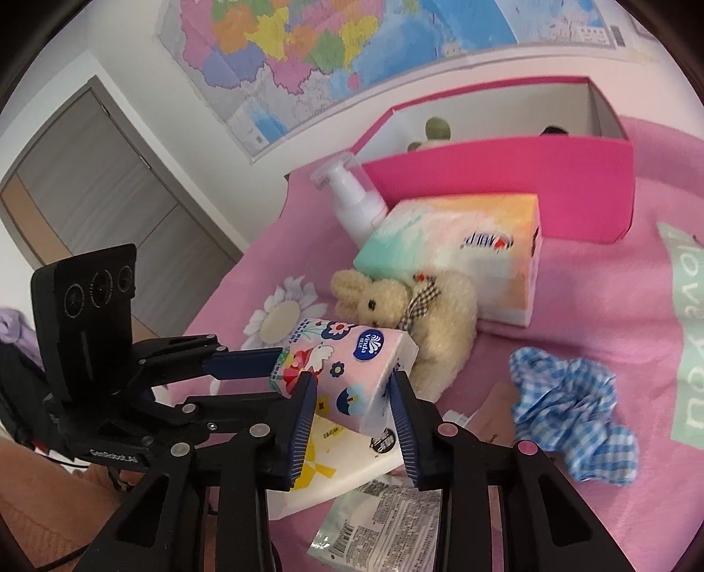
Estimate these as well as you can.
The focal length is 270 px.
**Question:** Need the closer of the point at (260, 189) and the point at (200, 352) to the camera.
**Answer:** point at (200, 352)

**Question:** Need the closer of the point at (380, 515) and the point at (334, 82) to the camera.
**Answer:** point at (380, 515)

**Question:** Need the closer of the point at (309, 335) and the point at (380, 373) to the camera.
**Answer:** point at (380, 373)

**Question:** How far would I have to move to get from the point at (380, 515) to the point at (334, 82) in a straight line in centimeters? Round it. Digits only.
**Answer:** 56

